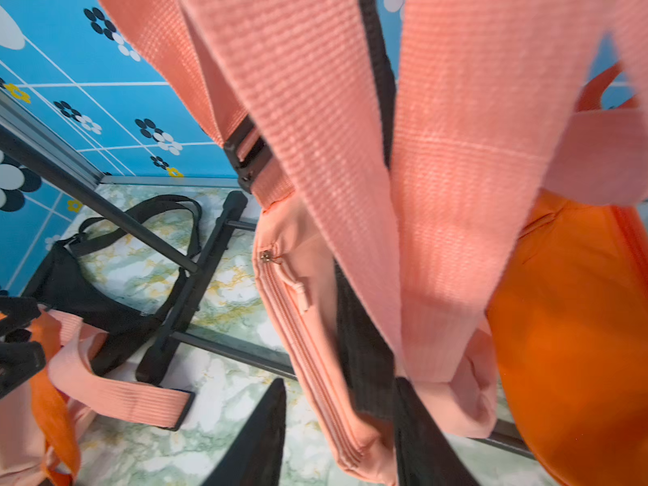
Estimate the camera's range to the spot at pixel (303, 461). [centimetres]
Answer:
31.4
I need to know if the spot at pixel (448, 451) is closer than 20 cm to the camera. True or false?
Answer:
true
What is the distance between the camera and the spot at pixel (423, 444)? [centimetres]
Answer:
6.6
How far is the spot at pixel (303, 461) away from the spot at pixel (448, 451)? [centimetres]
Answer:
31.7
What's the z-distance of the spot at pixel (12, 464) from the camera? [centimetres]
Answer:
32.8
Camera distance of the spot at pixel (203, 308)? [centimetres]
Answer:
43.6
